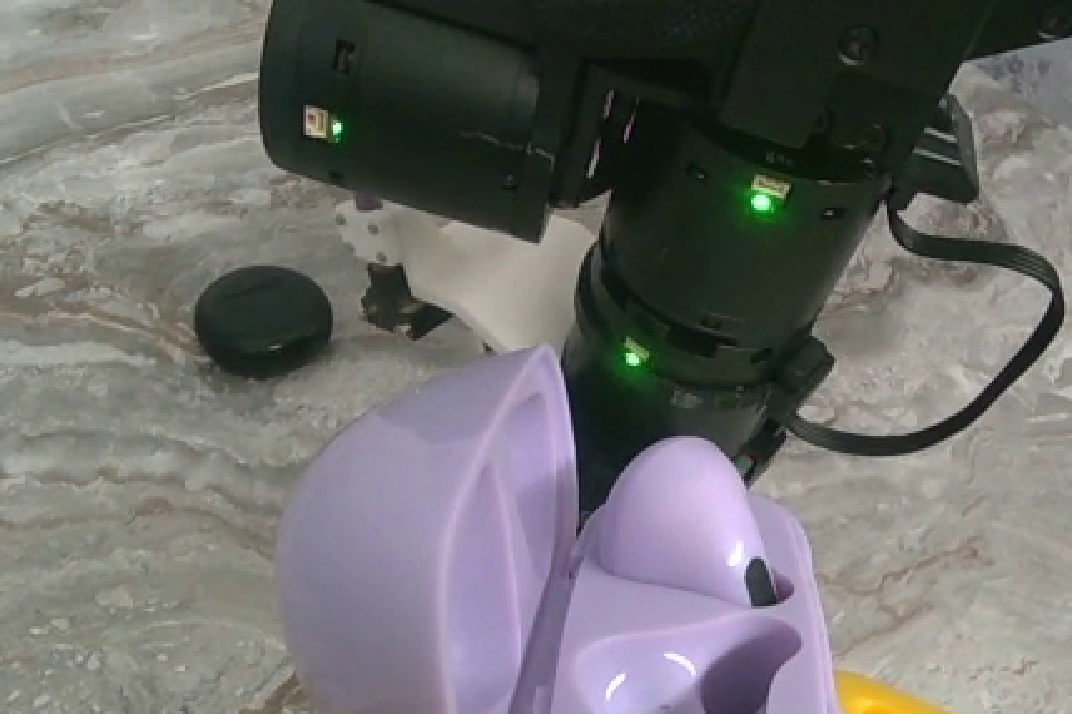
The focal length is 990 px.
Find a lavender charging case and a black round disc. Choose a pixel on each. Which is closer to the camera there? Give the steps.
Lavender charging case: at (464, 640), depth ≈ 6.0 cm
Black round disc: at (264, 316), depth ≈ 36.6 cm
Comparison: 6.0 < 36.6
Closer to the camera: lavender charging case
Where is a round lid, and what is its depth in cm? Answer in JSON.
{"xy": [424, 534], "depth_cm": 5.8}
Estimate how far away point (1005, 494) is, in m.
0.420
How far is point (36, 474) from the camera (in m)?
0.322
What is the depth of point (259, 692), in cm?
29.2
